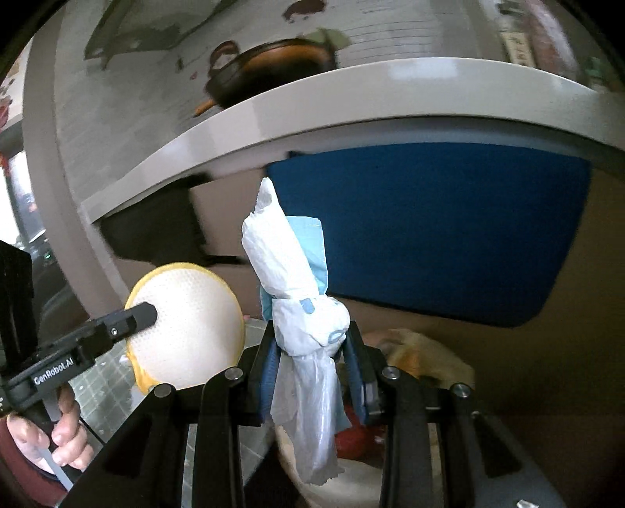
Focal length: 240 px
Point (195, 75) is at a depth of 29.2 in.
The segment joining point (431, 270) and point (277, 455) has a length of 12.1 in.
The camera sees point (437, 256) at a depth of 9.2 in.
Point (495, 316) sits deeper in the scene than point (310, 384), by 5.6 in.
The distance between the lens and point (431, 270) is 9.7 in.
